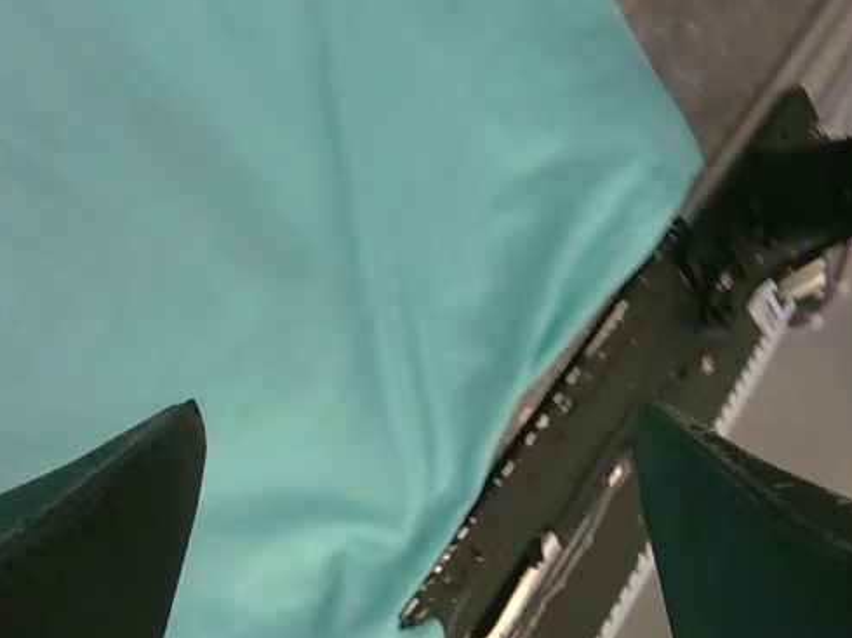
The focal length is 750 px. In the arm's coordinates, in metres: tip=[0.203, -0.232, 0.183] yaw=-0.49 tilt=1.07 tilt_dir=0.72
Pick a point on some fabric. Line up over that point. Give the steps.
Fabric: pixel (136, 155)
Spot straight below the gripper: (185, 402)
Error right in the image ≈ -0.021 m
Error up in the image ≈ 0.094 m
Image right, in the arm's axes = (cos(yaw), sin(yaw)) = (cos(-0.49), sin(-0.49)) = (0.882, -0.471)
Image up, in the arm's axes = (-sin(yaw), cos(yaw)) = (0.471, 0.882)
Move = error right × image right + error up × image up = -0.021 × (0.882, -0.471) + 0.094 × (0.471, 0.882) = (0.026, 0.093) m
Goal = tip + move = (0.203, -0.232) + (0.026, 0.093) = (0.229, -0.139) m
Distance to move = √(0.026² + 0.093²) = 0.097 m
Lined up before moving (within 0.02 m)? 0.097 ≥ 0.02, so no
